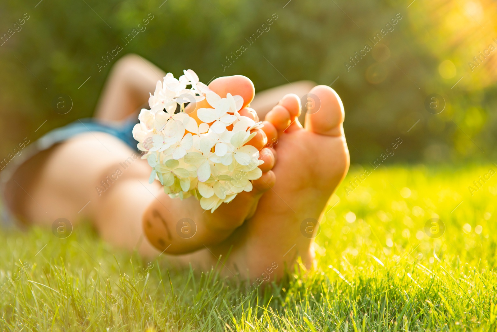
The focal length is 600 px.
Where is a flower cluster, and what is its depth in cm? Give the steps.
Position in the image: (197, 142)
Opposite edges: (155, 87), (238, 193)
Size in the image = √((238 - 155)² + (193 - 87)²) = 135 px
Actual size ≈ 13.0 cm
Depth = focal length × actual size / size in the image = 600 × 13.0 / 135 = 57.8 cm
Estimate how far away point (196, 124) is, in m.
0.584
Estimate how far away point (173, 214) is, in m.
0.688
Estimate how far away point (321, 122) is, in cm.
67.1
